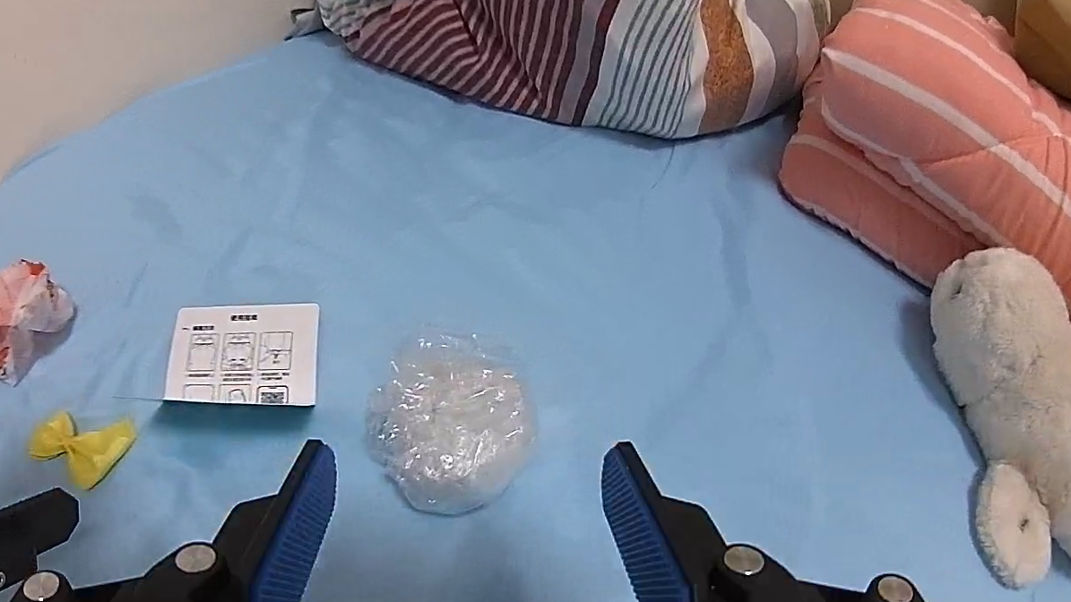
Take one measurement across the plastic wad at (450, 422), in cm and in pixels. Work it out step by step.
True size ≈ 7.4 cm
Opposite edges: (400, 349), (500, 495)
Size in the image = √((500 − 400)² + (495 − 349)²) = 177 px
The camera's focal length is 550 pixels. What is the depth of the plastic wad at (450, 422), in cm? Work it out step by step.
Depth = focal length × true size ÷ size in the image = 550 × 7.4 ÷ 177 = 23.0 cm
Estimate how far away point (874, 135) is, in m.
0.300
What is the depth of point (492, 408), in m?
0.216
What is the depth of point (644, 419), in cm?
26.9
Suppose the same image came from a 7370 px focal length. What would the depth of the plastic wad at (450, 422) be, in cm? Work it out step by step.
Depth = focal length × true size ÷ size in the image = 7370 × 7.4 ÷ 177 = 308.1 cm
